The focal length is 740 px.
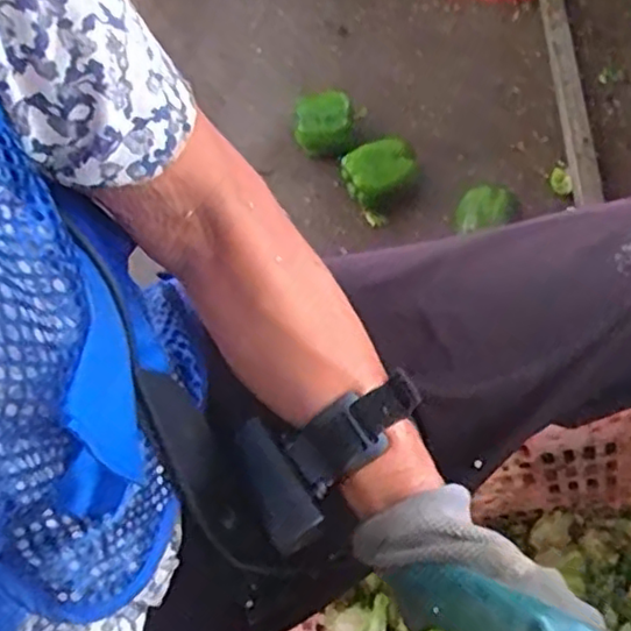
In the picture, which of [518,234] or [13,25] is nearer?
[13,25]

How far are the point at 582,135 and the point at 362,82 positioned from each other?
322mm

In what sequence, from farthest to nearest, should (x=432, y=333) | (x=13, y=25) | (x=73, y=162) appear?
(x=432, y=333) → (x=73, y=162) → (x=13, y=25)

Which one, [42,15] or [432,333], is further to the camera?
[432,333]

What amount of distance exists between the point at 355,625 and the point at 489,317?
354 mm

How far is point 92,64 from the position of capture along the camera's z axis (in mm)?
302

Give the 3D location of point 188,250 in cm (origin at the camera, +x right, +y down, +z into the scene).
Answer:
(-6.5, -3.5, 40.1)

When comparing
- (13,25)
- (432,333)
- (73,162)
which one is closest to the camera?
(13,25)

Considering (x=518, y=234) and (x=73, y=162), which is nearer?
(x=73, y=162)

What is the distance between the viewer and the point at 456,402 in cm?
40.8

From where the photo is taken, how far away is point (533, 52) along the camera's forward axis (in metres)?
1.059

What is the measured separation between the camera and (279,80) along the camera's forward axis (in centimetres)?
108.9

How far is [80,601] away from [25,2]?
0.258 metres

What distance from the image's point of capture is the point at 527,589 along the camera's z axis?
0.326 meters

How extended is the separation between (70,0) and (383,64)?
0.837m

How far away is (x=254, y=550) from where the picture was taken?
42.7 centimetres

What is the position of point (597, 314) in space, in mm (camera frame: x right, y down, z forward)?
(157, -1, 391)

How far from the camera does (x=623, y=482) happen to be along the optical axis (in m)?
0.605

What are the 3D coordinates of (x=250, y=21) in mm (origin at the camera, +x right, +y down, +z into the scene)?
(-90, -442, 1119)

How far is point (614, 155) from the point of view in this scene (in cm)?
97.5

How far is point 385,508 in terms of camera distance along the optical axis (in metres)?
0.364

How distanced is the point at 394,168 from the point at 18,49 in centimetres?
65.9

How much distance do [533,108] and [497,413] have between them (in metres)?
0.726
